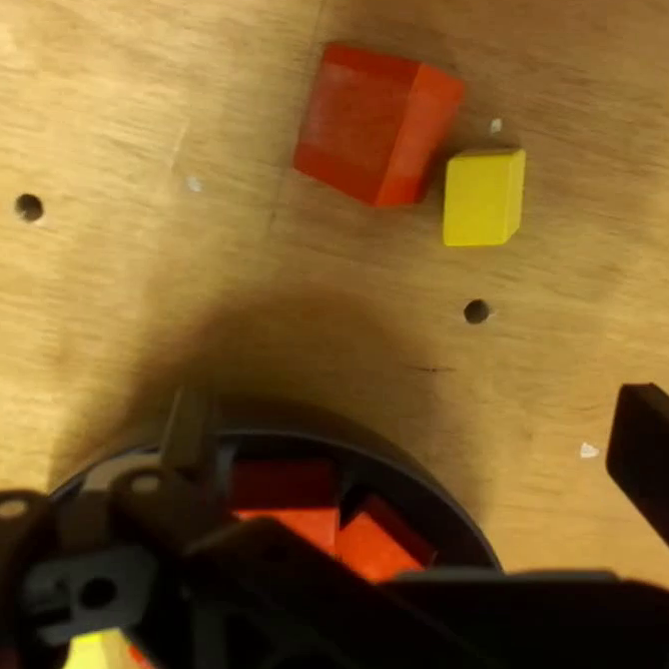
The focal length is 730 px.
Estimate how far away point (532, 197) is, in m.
0.249
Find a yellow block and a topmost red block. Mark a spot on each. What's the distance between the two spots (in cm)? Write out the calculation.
Yellow block: pixel (484, 171), depth ≈ 22.7 cm
Topmost red block: pixel (387, 98), depth ≈ 20.6 cm
Gap across the image ≈ 3.6 cm
Depth gap = 22.7 - 20.6 = 2.1 cm
Distance = sqrt(gap across the image^2 + depth gap^2) = sqrt(3.6^2 + 2.1^2) = 4.2 cm
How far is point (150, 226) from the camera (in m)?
0.249
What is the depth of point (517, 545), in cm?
30.2
